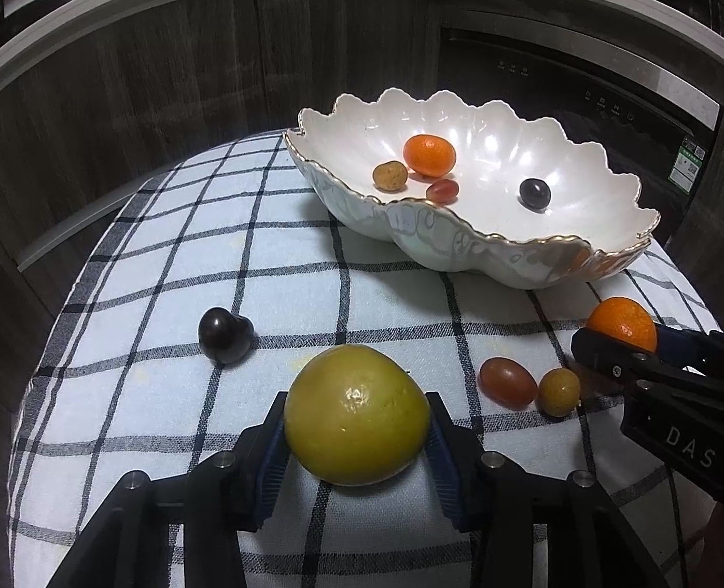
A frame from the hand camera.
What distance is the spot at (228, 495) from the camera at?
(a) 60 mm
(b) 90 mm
a
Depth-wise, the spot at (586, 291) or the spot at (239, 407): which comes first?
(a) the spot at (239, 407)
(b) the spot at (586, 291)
a
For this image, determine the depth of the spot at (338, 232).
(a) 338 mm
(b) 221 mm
b
